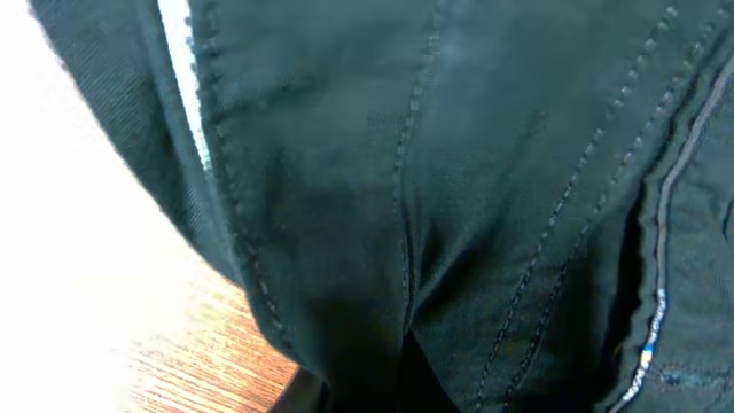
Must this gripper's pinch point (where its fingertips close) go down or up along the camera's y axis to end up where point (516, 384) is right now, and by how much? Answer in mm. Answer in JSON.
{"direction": "down", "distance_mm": 19}

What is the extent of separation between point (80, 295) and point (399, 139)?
0.09 m

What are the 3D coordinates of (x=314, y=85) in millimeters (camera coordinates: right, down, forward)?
(-13, -30, 91)

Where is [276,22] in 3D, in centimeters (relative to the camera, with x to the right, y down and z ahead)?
(-2.1, -4.3, 8.6)

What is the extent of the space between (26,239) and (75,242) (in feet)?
0.03

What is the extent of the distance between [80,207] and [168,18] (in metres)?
0.05

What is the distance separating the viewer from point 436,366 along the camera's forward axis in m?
0.11

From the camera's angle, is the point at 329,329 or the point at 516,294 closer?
the point at 329,329

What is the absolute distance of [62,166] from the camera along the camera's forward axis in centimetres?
8.3

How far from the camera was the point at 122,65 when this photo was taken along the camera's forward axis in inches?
3.17

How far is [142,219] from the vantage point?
8.8cm

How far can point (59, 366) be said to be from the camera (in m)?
0.09

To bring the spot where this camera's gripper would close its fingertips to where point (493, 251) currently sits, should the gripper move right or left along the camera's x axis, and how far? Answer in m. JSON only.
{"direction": "right", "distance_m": 0.037}

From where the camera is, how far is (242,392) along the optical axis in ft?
0.34

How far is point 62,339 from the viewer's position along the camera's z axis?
3.64 inches

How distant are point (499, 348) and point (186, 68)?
0.11m

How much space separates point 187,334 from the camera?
0.317 feet

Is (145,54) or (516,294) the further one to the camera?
(516,294)

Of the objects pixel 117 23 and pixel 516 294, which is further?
pixel 516 294

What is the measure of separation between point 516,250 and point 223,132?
8.6 centimetres

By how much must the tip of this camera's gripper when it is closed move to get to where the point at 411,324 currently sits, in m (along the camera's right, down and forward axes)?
(0.013, -0.002, 0.005)

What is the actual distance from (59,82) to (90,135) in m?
0.01

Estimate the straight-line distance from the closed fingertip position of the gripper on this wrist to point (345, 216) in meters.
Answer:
0.03

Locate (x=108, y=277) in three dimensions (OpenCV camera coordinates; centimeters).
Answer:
(-6.3, 1.7, 9.0)

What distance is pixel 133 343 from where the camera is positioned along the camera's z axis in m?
0.10
